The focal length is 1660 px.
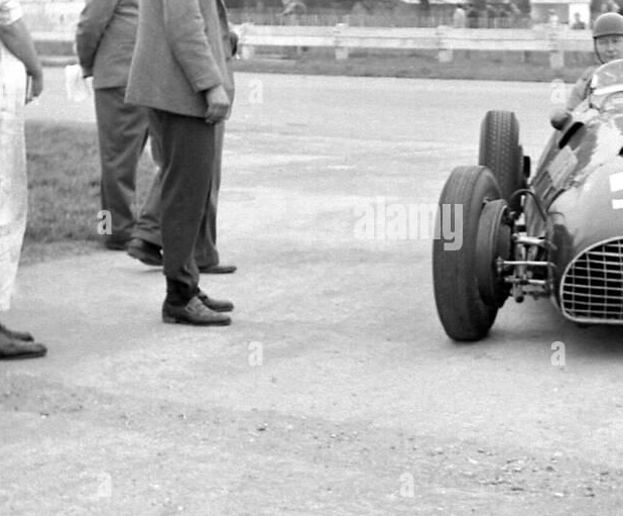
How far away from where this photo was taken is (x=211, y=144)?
8.39 meters

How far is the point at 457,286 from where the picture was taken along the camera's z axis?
7505 millimetres

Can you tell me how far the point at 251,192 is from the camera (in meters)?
13.8

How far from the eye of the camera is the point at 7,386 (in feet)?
23.5

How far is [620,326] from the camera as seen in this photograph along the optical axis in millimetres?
7759

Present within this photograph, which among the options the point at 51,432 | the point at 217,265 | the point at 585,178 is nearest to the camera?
the point at 51,432

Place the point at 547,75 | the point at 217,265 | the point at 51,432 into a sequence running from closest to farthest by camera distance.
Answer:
the point at 51,432
the point at 217,265
the point at 547,75

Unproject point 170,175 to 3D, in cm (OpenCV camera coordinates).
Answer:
(-70, -41, 835)

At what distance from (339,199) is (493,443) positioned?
23.7ft

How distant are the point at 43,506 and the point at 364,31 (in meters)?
32.5

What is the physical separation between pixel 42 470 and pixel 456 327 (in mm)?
2417

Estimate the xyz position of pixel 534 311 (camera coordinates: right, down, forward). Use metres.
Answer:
(1.15, 0.28, 8.52)

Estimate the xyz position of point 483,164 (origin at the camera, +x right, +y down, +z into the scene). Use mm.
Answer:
(1021, -557, 9852)

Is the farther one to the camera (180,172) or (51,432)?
(180,172)

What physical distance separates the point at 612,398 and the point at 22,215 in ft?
9.35

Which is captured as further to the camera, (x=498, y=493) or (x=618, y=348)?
(x=618, y=348)

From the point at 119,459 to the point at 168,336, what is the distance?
2.24 m

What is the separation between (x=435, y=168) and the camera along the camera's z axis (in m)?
14.9

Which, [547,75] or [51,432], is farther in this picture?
[547,75]

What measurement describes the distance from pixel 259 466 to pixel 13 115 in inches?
97.0

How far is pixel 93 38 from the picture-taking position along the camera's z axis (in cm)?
1092

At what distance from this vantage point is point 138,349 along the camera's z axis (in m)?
7.87

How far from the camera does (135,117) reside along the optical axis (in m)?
10.8
